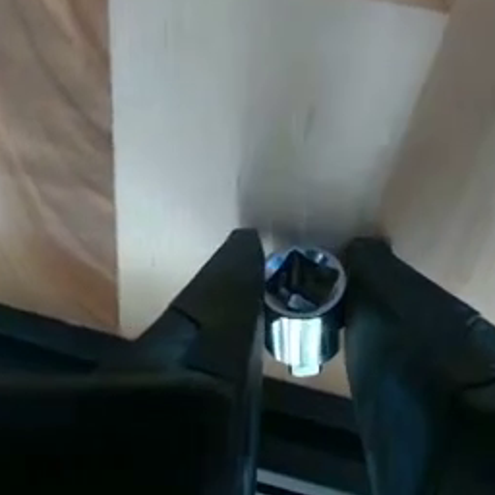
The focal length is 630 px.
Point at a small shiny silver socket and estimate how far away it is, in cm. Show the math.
Position in the image: (298, 285)
Opposite edges: (300, 376), (308, 249)
Apparent span = √((308 − 300)² + (376 − 249)²) = 127 px
Physical span ≈ 2.0 cm
Depth = focal length × physical span / apparent span = 630 × 2.0 / 127 = 9.9 cm
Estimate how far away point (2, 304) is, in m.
0.140
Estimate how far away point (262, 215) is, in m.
0.102
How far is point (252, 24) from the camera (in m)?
0.080
